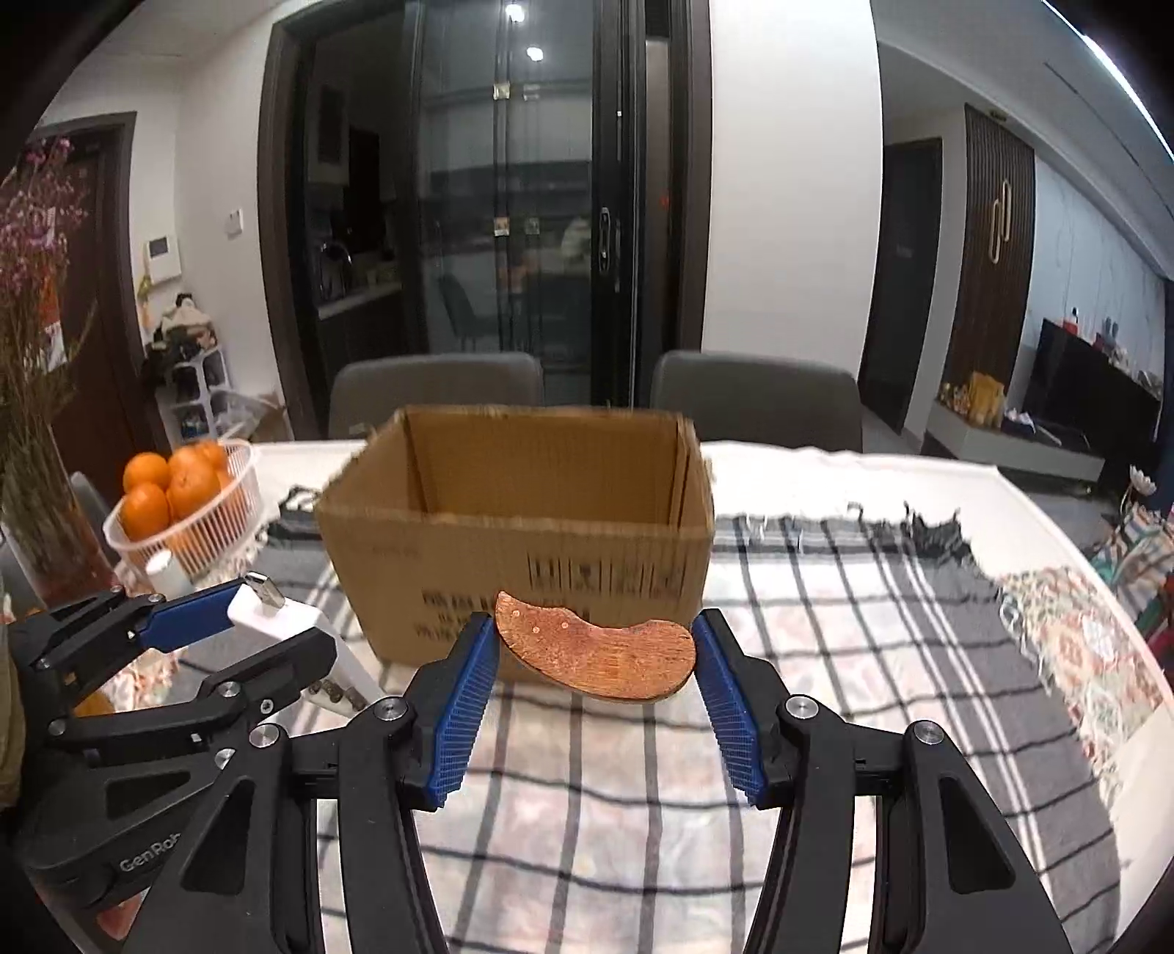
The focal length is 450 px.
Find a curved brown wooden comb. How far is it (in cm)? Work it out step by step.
Pixel: (593, 654)
Edge pixels: (498, 636), (693, 670)
Size in the image = √((693 − 498)² + (670 − 636)²) = 198 px
True size ≈ 5.1 cm
Depth = focal length × true size / size in the image = 450 × 5.1 / 198 = 11.6 cm
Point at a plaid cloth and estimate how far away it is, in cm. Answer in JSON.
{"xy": [806, 588], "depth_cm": 39.4}
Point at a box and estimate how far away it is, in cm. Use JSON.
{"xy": [529, 544], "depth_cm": 22.9}
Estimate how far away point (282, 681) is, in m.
0.103
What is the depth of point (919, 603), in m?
0.364
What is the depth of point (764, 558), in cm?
43.1
